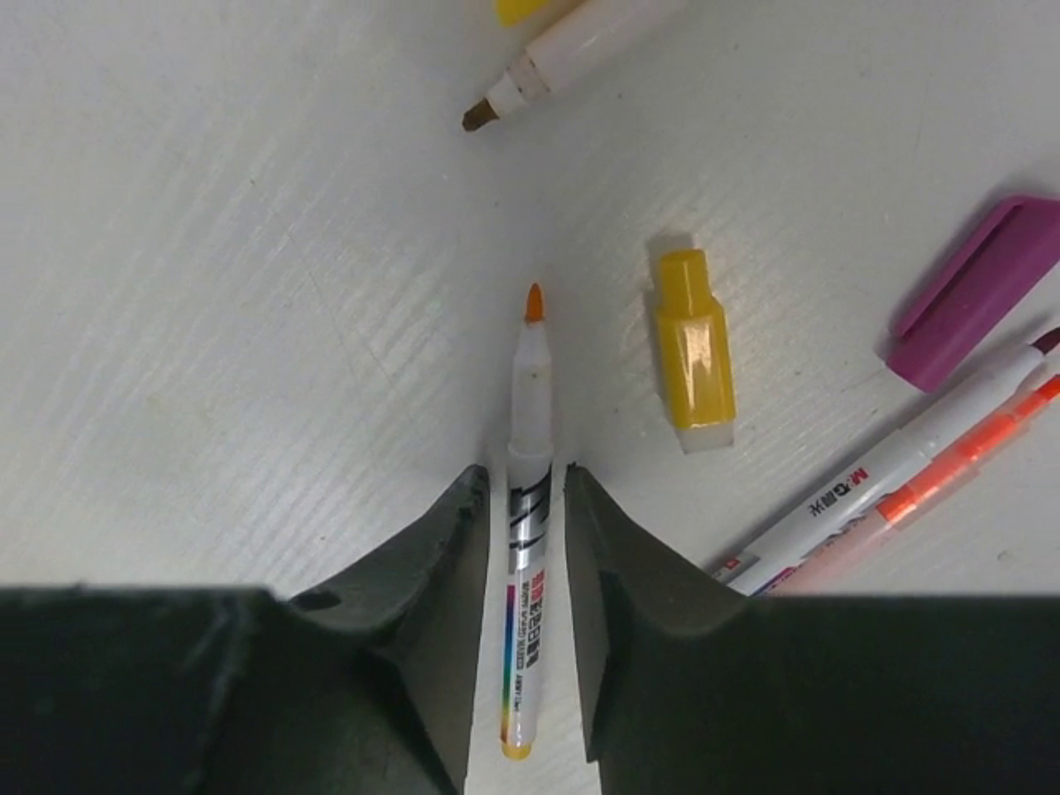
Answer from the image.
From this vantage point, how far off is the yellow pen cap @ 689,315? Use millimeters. 122 mm or so.
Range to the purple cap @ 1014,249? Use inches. Approximately 4.6 in.
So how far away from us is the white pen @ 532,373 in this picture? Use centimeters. Maybe 13.7 cm.
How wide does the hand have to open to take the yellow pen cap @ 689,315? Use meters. That'd be about 0.013 m.
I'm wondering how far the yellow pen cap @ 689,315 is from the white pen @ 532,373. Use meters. 0.035 m
